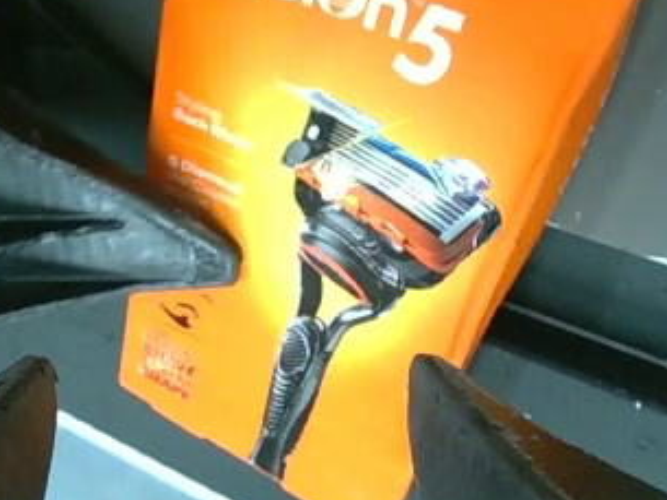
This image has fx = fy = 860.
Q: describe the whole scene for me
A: A bright orange razor box sits tilted in the middle of the view, with a picture of a black and orange razor on its front. Black gripper fingers reach in from the left and along the bottom edge. The background is mostly dark grey, with a pale patch at the bottom left.
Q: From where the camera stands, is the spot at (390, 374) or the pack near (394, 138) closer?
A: the pack near (394, 138)
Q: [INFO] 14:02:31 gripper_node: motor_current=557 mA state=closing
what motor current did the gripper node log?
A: The gripper node logged a motor current of 557 mA.
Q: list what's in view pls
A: An orange box with a razor pictured on it, dark gripper fingers, and dark grey surfaces behind them.
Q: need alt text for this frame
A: Wrist camera view of dark gripper fingers around an orange box showing a razor.
